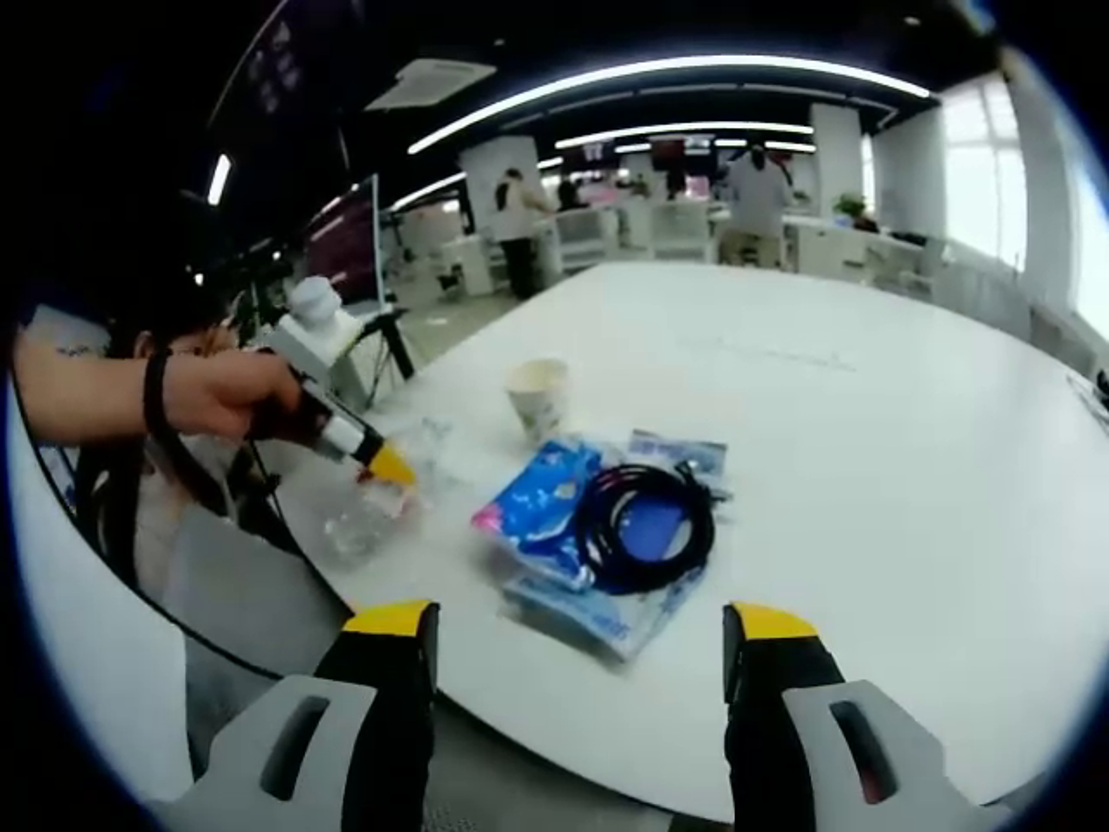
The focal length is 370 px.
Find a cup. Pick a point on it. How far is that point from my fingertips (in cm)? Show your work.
Where the fingertips would meet: at (602, 580), depth ≈ 12.8 cm
Cup: at (532, 406), depth ≈ 36.5 cm
Ahead = object depth − fingertip depth = 36.5 − 12.8 = 23.7 cm
Right of the fingertips ≈ -5.0 cm
Down from the fingertips ≈ -8.0 cm
Straight-line distance = √(ahead² + right² + down²) = √(23.7² + (-5.0)² + (-8.0)²) = 25.5 cm
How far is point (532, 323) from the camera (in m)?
0.76
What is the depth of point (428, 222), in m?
4.01
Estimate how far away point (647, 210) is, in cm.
236.6
